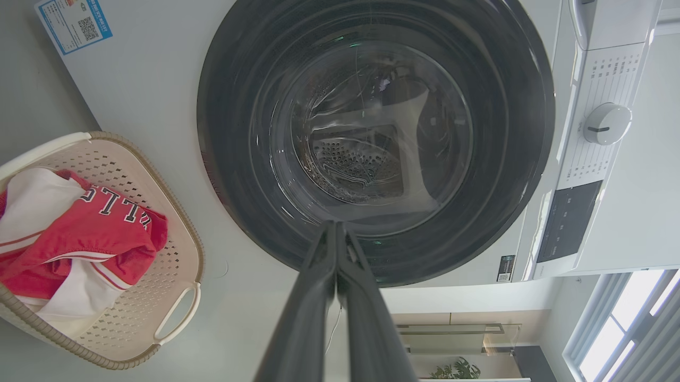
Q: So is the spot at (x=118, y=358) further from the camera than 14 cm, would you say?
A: yes
